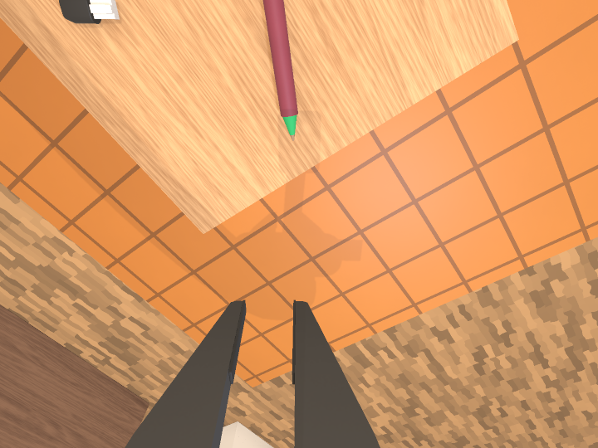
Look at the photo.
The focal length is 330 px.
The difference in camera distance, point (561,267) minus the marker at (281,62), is 82.3 cm.
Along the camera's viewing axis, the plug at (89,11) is 23.1 cm out.
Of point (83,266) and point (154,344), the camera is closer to point (83,266).
